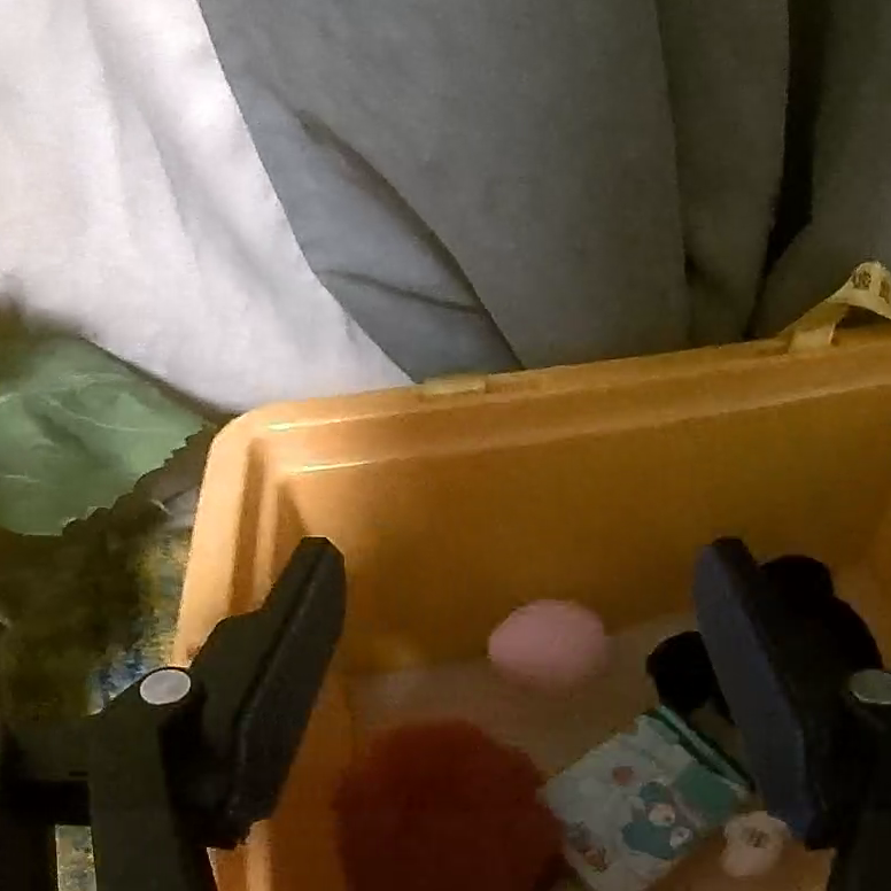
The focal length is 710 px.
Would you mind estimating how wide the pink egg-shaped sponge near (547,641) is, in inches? About 1.8in
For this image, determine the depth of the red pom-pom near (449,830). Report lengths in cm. About 18.5cm
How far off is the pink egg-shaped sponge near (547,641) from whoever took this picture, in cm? About 25.3cm
